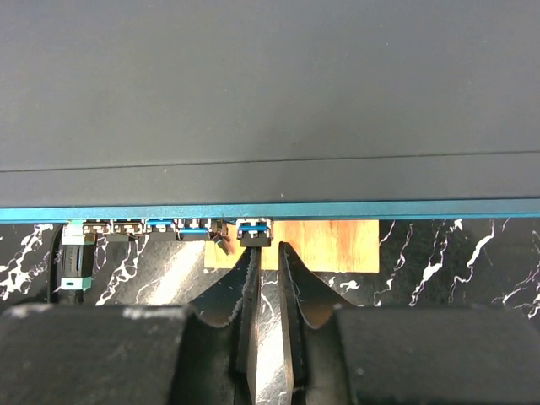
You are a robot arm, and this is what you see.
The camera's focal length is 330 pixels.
Estimate the distance that separates the blue-tabbed port at pixel column 255, row 232 and the teal-booted plug at pixel column 75, row 253. About 9.0cm
Which one's nearer, the teal-booted plug at pixel column 75, row 253 or the blue-tabbed port at pixel column 255, row 232? The blue-tabbed port
point column 261, row 25 further from lens than point column 450, row 261 No
Guess how far point column 296, row 353 is from the lens. About 8.2cm
Estimate depth: point column 81, row 207. About 13.1cm
What distance separates point column 332, row 212 from the camera? About 11.9cm
